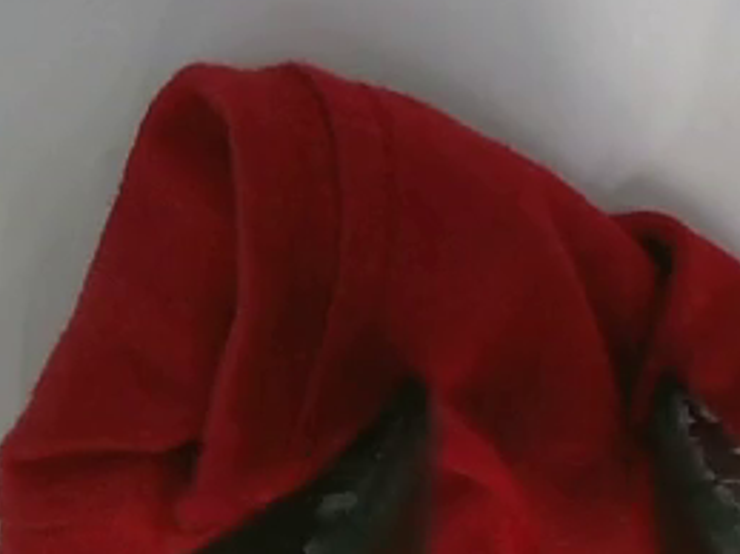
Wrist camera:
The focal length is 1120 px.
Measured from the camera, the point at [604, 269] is five inches away.
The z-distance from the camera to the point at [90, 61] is five inches.
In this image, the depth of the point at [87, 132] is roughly six inches.
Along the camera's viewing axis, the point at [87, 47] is five inches out.
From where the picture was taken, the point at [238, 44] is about five inches away.
